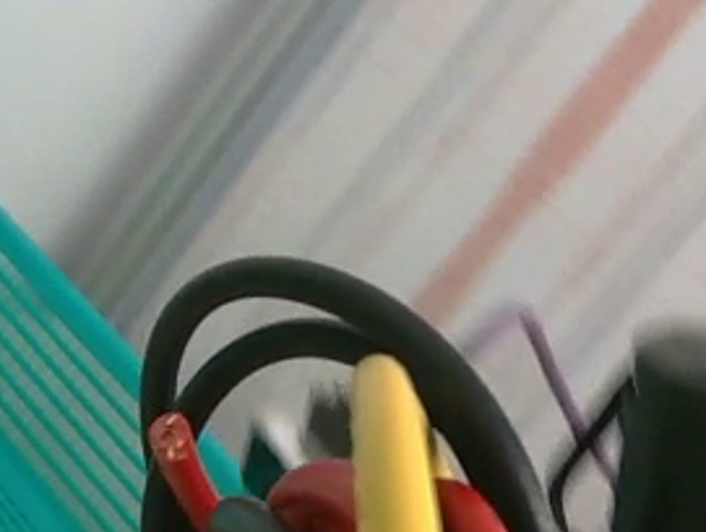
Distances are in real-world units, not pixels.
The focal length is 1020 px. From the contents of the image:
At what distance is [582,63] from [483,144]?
100 millimetres

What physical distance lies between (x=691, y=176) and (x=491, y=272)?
173mm

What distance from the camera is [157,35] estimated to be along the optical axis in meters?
0.90

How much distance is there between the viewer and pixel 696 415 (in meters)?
0.25

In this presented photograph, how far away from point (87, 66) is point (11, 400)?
1.001 feet

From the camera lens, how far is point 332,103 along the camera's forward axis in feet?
2.90

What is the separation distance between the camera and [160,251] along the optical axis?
3.101ft

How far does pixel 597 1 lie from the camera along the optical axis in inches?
30.87

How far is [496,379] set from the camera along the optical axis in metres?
0.79

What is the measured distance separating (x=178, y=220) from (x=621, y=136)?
0.40m

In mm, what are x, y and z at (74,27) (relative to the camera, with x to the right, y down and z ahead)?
(-211, -182, 835)

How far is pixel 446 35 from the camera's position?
2.756ft

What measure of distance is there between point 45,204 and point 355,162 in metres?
0.29

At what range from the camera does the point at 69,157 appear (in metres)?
0.93

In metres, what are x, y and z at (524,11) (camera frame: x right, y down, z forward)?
(0.138, -0.201, 0.811)

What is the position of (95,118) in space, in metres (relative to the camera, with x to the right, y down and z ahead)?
(-0.216, -0.124, 0.918)

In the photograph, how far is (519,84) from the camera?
0.81 meters
